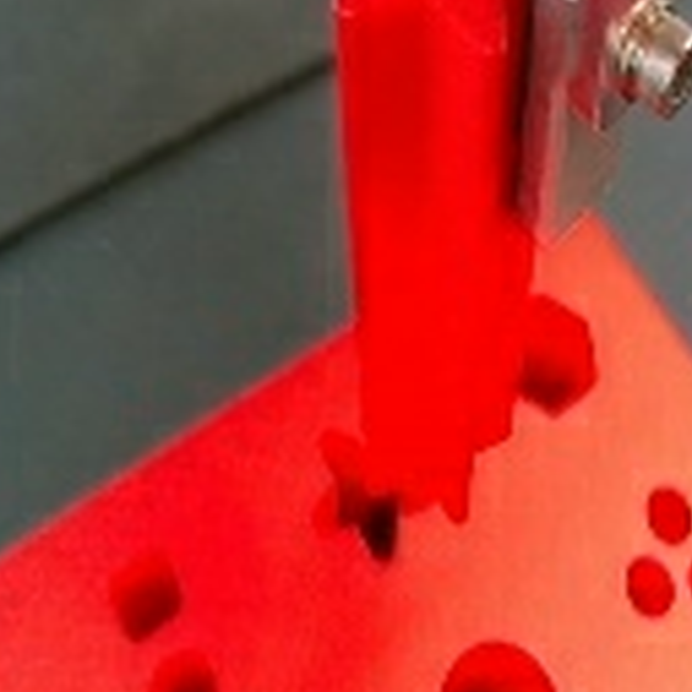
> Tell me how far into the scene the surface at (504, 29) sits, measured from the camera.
In this image, the depth of the surface at (504, 29) is roughly 11.1 centimetres.
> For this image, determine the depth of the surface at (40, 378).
Along the camera's viewing axis, the surface at (40, 378) is 34.5 centimetres out.
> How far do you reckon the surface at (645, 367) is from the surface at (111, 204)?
The surface at (111, 204) lies at a distance from the surface at (645, 367) of about 23.1 centimetres.
